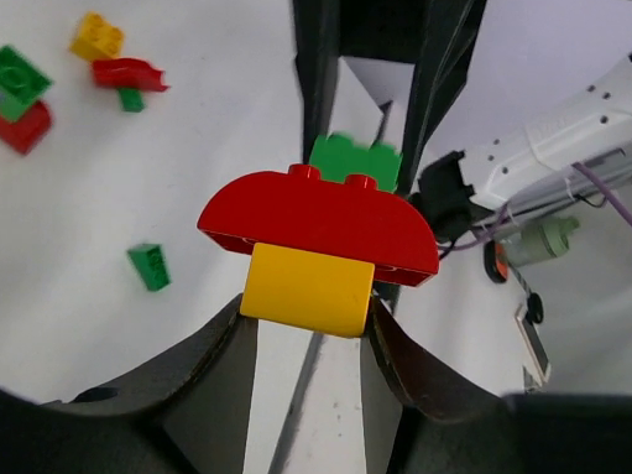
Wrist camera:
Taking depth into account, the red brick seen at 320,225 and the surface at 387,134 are 67.1 cm apart.
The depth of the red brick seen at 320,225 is 12.2 cm.
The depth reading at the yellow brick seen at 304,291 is 12.0 cm.
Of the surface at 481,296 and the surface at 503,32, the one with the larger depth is the surface at 481,296.
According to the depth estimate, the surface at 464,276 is 82.5 cm from the camera.
